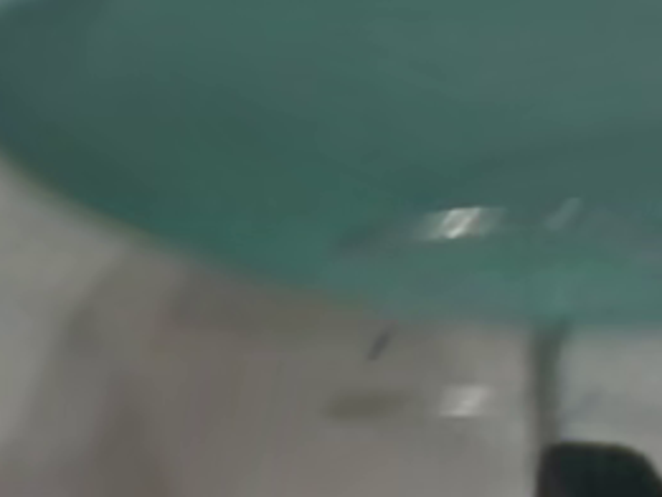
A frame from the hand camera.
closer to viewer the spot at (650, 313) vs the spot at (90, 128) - the spot at (90, 128)
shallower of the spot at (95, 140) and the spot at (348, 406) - the spot at (95, 140)
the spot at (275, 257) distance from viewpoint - 15.2 inches
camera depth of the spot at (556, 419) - 16.1 inches
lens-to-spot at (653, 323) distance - 15.5 inches
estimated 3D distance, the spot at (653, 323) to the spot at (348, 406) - 3.9 inches
